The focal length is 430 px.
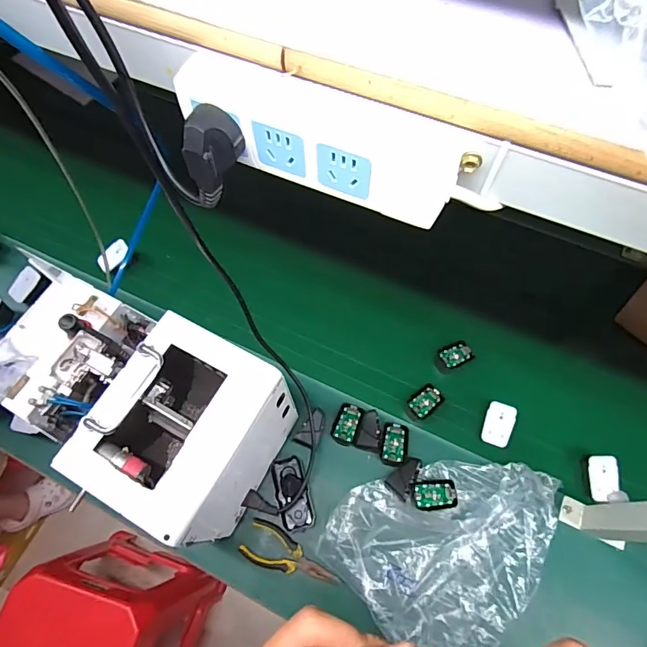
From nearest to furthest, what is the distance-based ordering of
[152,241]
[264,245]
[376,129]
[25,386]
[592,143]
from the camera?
[592,143] < [376,129] < [25,386] < [264,245] < [152,241]

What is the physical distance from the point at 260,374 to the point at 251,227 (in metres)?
0.340

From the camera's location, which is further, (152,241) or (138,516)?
(152,241)

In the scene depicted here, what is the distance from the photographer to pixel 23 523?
1286 mm

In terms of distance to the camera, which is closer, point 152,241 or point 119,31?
point 119,31

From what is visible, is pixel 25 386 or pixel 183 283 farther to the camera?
pixel 183 283

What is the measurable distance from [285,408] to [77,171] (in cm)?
53.4

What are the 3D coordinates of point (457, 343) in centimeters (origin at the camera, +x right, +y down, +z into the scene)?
(24.4, 3.6, 78.8)

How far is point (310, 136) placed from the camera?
0.241 meters

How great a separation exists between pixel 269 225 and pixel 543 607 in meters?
0.725

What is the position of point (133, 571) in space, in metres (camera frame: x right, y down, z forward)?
(-0.559, 0.729, 1.280)

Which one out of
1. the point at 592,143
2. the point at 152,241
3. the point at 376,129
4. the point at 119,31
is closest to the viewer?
the point at 592,143

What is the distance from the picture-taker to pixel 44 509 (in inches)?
50.28

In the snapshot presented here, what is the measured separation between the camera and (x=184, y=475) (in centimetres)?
46.2

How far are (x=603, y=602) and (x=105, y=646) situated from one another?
0.875 metres

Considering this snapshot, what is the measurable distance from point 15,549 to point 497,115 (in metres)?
1.664

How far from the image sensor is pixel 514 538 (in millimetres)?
661

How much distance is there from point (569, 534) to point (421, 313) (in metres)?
0.412

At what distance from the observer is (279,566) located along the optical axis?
2.160 feet

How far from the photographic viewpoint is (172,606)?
90.1cm

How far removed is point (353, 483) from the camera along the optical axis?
2.339 ft

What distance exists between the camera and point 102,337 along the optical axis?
24.12 inches

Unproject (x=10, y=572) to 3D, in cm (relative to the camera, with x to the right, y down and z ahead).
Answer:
(-91.9, 73.2, 127.5)
